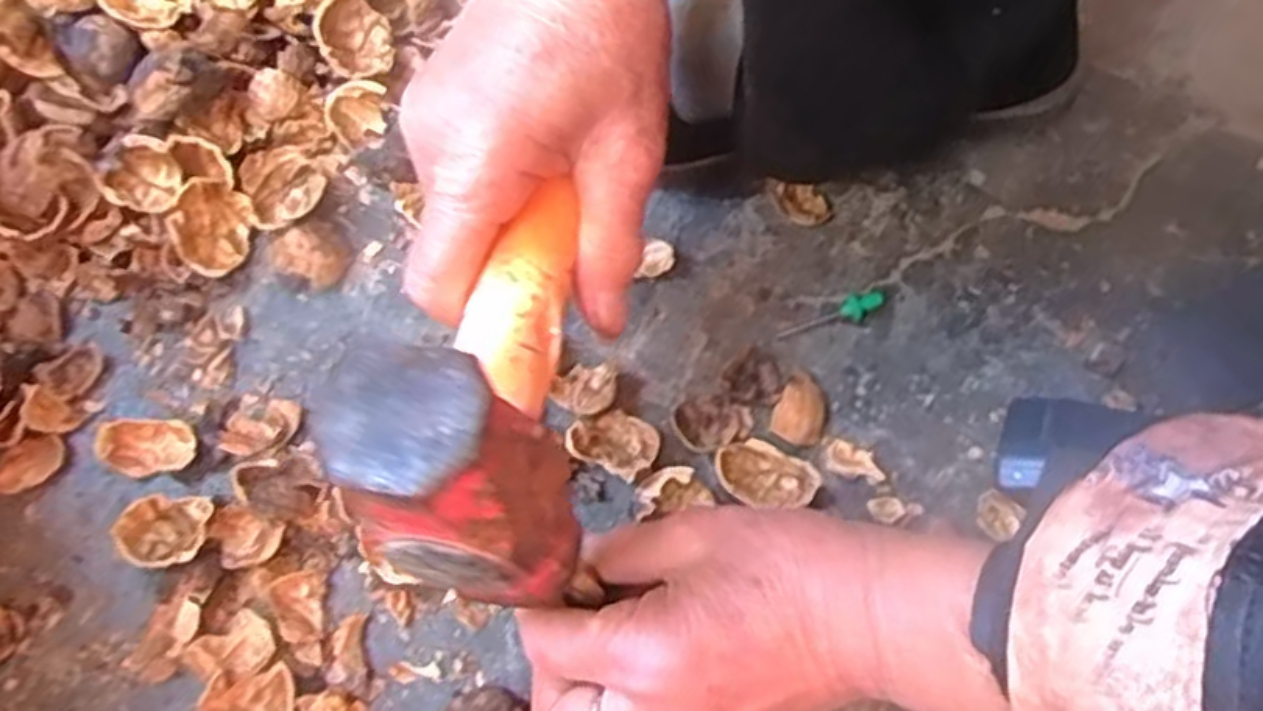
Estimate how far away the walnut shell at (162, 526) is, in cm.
33.4
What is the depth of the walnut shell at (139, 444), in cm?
34.6
